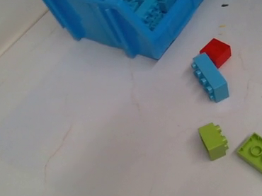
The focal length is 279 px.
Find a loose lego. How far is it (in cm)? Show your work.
Position in the image: (213, 141)
Edge pixels: (206, 124), (222, 157)
Apparent span = √((222 − 206)² + (157 − 124)²) = 37 px
Physical span ≈ 4.2 cm
Depth = focal length × physical span ÷ apparent span = 279 × 4.2 ÷ 37 = 31.7 cm
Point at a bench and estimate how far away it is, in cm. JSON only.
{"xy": [79, 170], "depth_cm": 37.8}
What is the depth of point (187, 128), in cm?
36.4
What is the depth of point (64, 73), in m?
0.485
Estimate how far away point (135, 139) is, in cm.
37.7
